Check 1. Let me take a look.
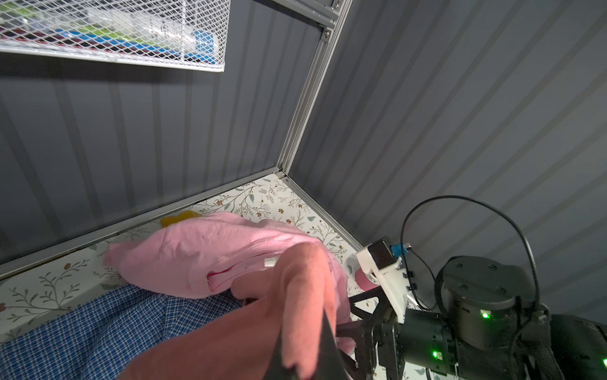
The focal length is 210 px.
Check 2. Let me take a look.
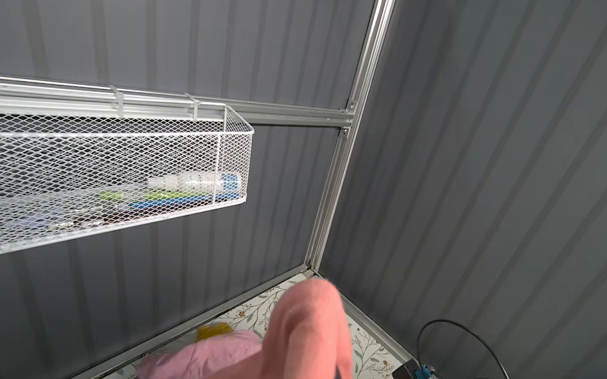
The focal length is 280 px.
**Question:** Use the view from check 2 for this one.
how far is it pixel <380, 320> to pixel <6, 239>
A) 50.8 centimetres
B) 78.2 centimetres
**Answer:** B)

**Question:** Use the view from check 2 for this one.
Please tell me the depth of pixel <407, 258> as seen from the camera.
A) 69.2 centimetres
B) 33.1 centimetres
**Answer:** A)

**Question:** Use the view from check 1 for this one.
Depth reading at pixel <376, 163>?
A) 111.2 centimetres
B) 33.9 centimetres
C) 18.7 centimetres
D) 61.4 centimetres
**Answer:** D)

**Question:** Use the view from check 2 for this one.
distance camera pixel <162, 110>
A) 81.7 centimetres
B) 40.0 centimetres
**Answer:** B)

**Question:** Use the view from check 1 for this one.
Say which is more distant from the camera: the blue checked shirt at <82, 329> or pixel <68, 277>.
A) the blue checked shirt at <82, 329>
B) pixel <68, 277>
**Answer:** B)

